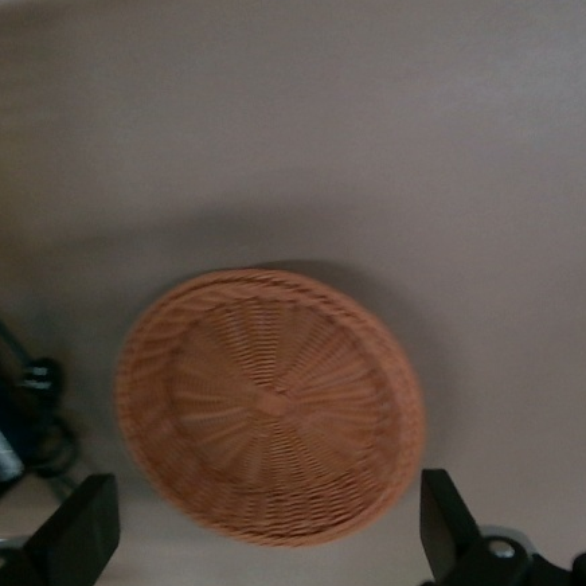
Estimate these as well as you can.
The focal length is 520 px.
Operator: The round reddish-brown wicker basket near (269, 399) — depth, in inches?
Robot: 20.4in
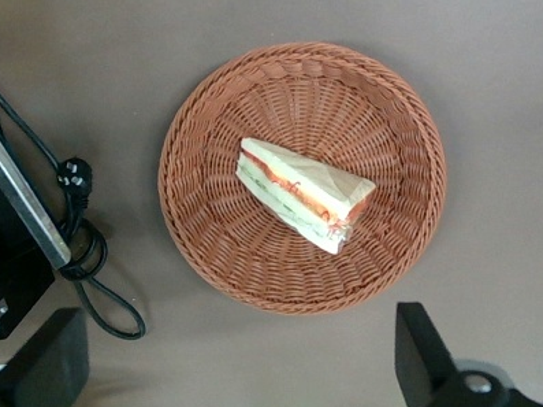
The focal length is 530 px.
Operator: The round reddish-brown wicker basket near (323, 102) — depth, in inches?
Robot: 22.0in
